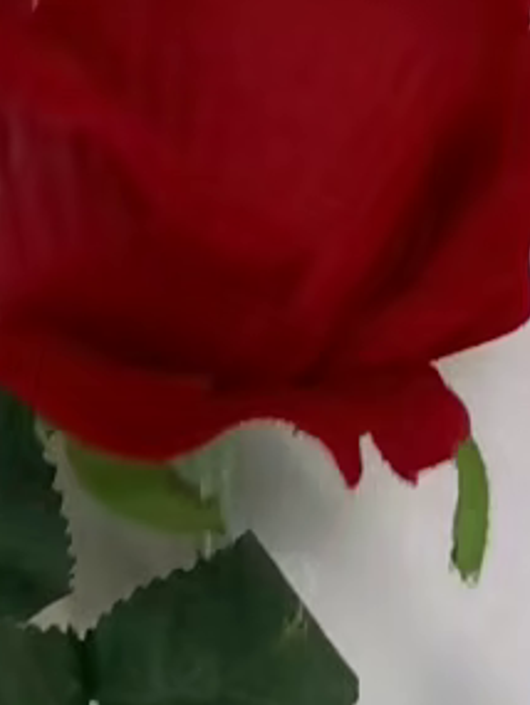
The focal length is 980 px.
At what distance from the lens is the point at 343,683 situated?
0.447 ft

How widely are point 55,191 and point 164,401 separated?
0.063ft

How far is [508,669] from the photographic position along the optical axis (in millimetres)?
156

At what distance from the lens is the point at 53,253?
0.270 feet

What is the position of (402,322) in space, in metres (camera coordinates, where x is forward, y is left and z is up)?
(0.088, -0.012, 0.003)

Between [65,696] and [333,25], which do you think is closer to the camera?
[333,25]

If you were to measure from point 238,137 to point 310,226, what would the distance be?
10 millimetres

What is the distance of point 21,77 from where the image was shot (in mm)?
70

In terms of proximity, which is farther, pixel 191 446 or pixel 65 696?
pixel 65 696

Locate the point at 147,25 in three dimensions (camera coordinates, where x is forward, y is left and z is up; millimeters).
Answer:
(72, 9, 25)

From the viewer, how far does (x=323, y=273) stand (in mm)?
84

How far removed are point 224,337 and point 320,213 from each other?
13 millimetres

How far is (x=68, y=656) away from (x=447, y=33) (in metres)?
0.089

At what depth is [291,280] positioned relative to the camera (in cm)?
8.3

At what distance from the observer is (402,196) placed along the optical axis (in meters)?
0.086

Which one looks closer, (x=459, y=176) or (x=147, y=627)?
(x=459, y=176)

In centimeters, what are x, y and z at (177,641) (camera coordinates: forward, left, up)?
(12.9, 1.1, -3.6)

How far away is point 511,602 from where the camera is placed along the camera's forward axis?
154mm

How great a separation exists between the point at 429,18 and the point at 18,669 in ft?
0.289

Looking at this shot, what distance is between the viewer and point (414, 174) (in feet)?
0.281
